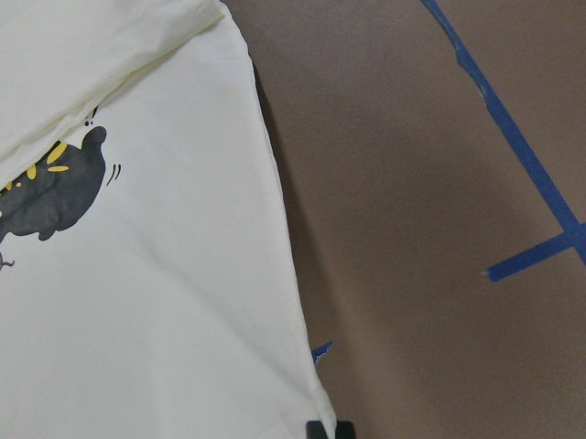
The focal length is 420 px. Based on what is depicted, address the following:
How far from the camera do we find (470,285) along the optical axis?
0.28m

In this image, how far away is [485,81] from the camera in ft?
0.97

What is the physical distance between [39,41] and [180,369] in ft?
1.14

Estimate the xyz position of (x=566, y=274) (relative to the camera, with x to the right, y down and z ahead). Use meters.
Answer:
(0.172, 0.036, 0.267)

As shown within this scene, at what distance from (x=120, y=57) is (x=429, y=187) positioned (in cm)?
29.8

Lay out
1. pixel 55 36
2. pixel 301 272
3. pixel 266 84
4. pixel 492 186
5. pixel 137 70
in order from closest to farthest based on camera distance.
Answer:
pixel 492 186, pixel 301 272, pixel 266 84, pixel 137 70, pixel 55 36

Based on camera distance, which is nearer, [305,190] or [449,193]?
[449,193]

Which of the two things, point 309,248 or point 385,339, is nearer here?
point 385,339

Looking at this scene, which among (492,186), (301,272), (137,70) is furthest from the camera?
(137,70)

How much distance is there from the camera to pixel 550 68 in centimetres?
28.3

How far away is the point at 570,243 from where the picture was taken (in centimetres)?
26.8

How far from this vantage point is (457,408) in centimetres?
27.7

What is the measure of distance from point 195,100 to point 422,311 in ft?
0.81

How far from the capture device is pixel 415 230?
0.30 m

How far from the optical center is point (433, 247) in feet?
0.96

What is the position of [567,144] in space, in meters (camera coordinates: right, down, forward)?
(0.178, -0.048, 0.275)

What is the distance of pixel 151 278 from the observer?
0.35m

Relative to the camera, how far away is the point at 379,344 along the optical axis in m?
0.29

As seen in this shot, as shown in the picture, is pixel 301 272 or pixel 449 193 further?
pixel 301 272

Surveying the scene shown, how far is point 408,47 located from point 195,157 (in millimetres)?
188

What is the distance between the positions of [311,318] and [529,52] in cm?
24.0

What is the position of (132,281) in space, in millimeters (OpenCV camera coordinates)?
(-136, 53, 355)

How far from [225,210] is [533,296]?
225mm
